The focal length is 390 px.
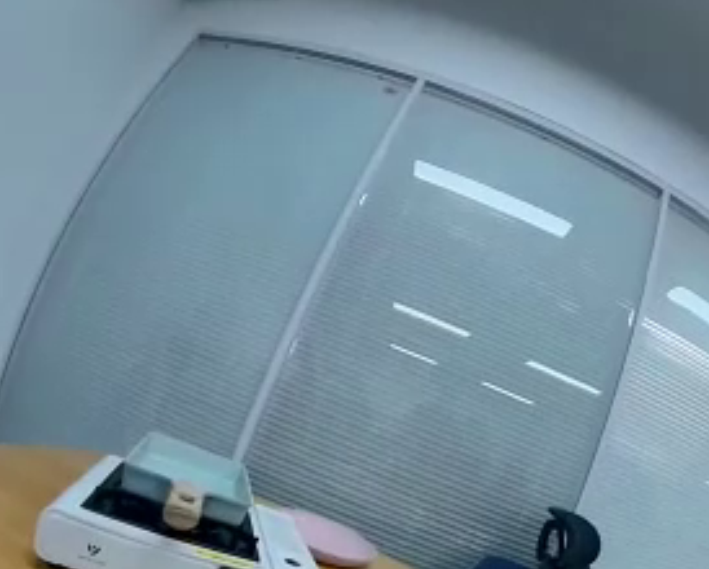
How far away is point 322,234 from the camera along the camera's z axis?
4.681 ft

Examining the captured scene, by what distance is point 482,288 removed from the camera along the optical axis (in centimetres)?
130.5

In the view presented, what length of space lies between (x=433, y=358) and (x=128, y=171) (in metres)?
1.465

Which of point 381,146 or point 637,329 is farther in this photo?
point 381,146

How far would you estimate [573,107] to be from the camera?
1622mm

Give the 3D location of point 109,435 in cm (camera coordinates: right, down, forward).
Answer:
(-88.4, 47.1, 122.7)

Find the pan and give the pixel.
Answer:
(185, 477)

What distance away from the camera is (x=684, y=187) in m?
1.456

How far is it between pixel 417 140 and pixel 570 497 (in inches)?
56.01

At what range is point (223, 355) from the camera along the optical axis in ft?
4.233

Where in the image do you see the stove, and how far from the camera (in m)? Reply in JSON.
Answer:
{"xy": [141, 549], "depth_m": 0.328}

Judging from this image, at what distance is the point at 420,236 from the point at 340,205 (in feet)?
1.006

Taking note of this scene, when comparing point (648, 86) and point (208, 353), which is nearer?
point (208, 353)

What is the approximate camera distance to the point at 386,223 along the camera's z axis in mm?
1424

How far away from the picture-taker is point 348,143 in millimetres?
1576

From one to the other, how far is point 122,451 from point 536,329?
1.491 meters

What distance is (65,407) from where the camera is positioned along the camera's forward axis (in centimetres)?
128.6

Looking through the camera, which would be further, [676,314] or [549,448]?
[676,314]

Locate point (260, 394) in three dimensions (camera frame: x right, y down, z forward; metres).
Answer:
(-0.311, 0.339, 1.224)
